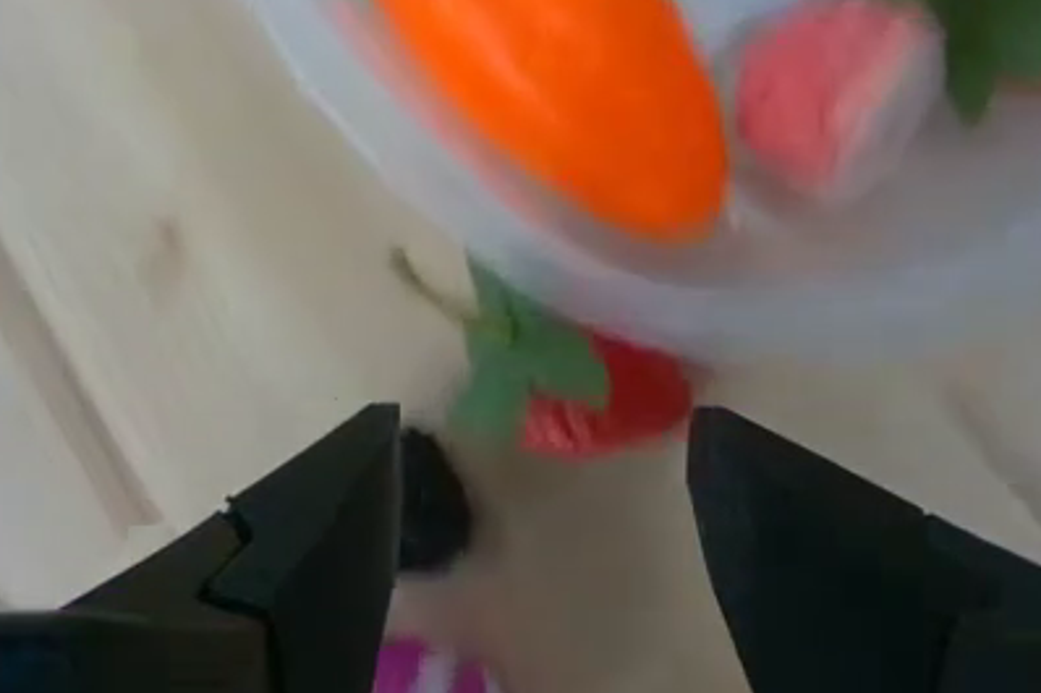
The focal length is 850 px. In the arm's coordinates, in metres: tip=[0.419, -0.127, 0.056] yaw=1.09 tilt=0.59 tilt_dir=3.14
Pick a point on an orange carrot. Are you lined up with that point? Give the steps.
Orange carrot: pixel (540, 27)
Where the gripper would land: (573, 439)
Gap right in the image ≈ 0.000 m
Gap up in the image ≈ 0.055 m
Image right, in the arm's axes = (cos(yaw), sin(yaw)) = (cos(1.09), sin(1.09)) = (0.462, 0.887)
Image up, in the arm's axes = (-sin(yaw), cos(yaw)) = (-0.887, 0.462)
Move = gap right × image right + gap up × image up = 0.000 × (0.462, 0.887) + 0.055 × (-0.887, 0.462) = (-0.049, 0.025) m
Goal = tip + move = (0.419, -0.127) + (-0.049, 0.025) = (0.370, -0.102) m
Distance to move = √((-0.049)² + 0.025²) = 0.055 m
Lined up (within 0.02 m)? 0.055 ≥ 0.02, so no
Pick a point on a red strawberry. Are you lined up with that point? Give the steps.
Red strawberry: pixel (595, 396)
Where the gripper would land: (573, 439)
Gap right in the image ≈ 0.003 m
Gap up in the image ≈ 0.006 m
Image right, in the arm's axes = (cos(yaw), sin(yaw)) = (cos(1.09), sin(1.09)) = (0.462, 0.887)
Image up, in the arm's axes = (-sin(yaw), cos(yaw)) = (-0.887, 0.462)
Move = gap right × image right + gap up × image up = 0.003 × (0.462, 0.887) + 0.006 × (-0.887, 0.462) = (-0.004, 0.005) m
Goal = tip + move = (0.419, -0.127) + (-0.004, 0.005) = (0.415, -0.122) m
Distance to move = √((-0.004)² + 0.005²) = 0.006 m
Lined up (within 0.02 m)? 0.006 < 0.02, so yes
